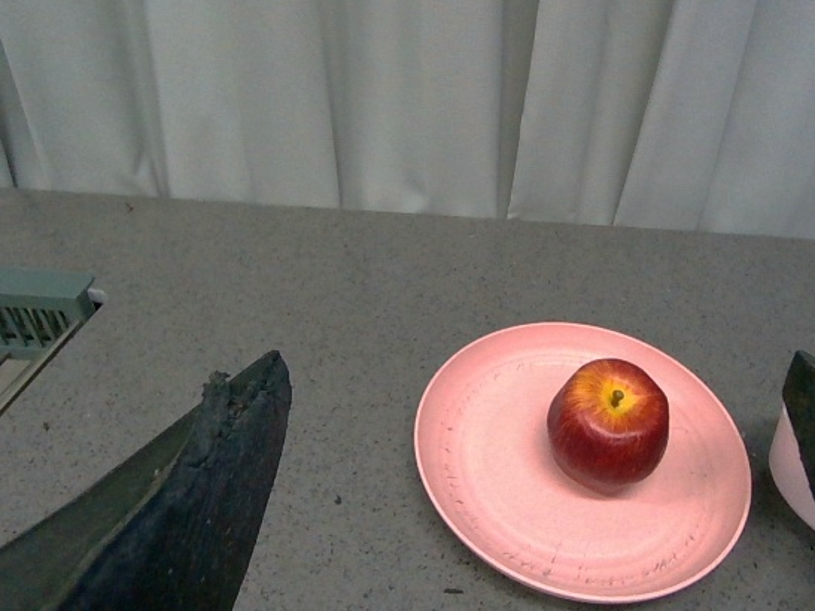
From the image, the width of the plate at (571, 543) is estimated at 222 mm.
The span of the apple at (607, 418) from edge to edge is 81 mm.
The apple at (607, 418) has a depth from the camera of 365 mm.
